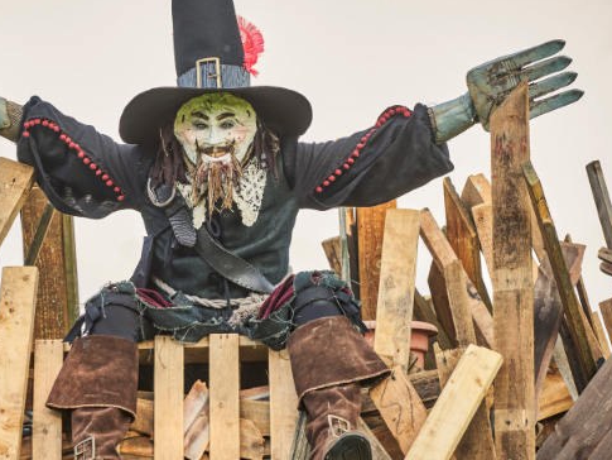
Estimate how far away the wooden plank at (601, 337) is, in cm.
621.5
